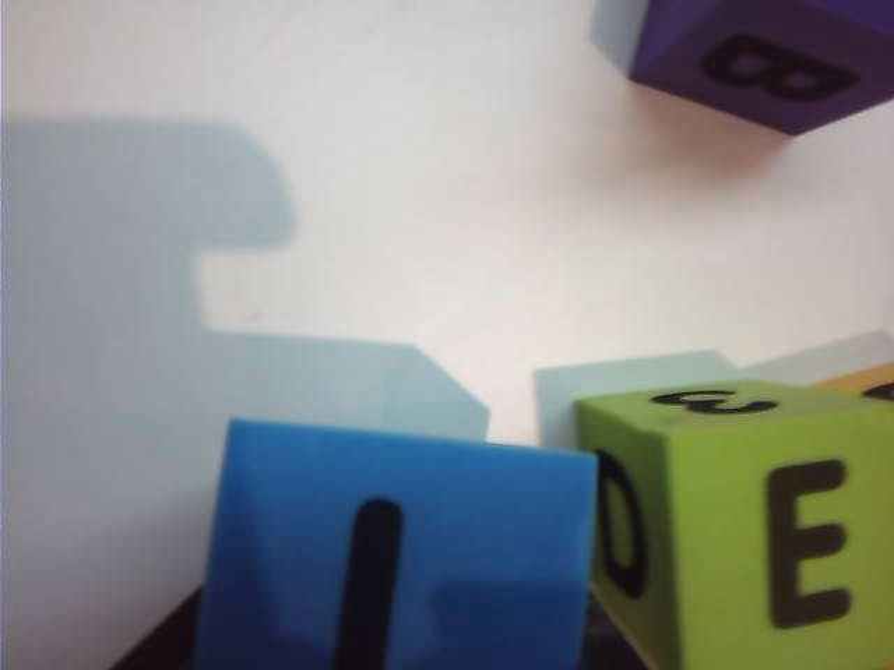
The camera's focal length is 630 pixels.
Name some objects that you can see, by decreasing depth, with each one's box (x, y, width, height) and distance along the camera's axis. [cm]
1. purple letter cube: [631, 0, 263, 134], 13.4 cm
2. green letter cube: [577, 381, 317, 289], 11.5 cm

